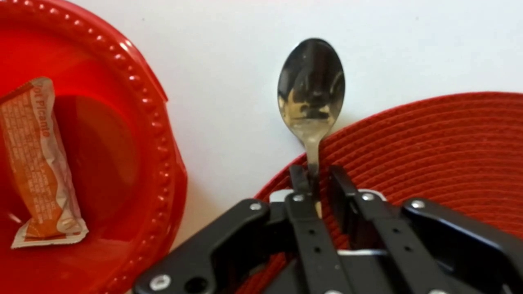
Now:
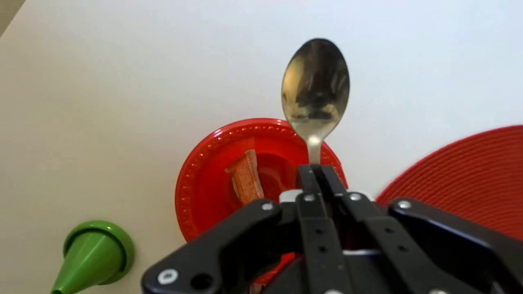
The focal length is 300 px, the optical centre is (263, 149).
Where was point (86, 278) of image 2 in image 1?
out of view
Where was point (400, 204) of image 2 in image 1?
on the gripper
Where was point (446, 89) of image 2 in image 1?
[381, 20]
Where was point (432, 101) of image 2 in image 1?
[358, 37]
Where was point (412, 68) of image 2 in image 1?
out of view
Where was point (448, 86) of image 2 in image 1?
[384, 16]
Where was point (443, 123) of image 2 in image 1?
[374, 75]
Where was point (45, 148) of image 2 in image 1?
out of view
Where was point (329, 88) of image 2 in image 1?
moved
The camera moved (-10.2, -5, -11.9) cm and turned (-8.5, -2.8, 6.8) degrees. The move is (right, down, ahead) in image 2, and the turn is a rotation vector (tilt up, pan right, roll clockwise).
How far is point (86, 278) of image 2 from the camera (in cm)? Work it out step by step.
Match in image 1: out of view, so can't triangulate
Depth by eye ≈ 26.5 cm
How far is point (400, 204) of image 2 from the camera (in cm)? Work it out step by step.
Match in image 1: it moves with the camera, so can't triangulate
Depth by eye ≈ 12.1 cm
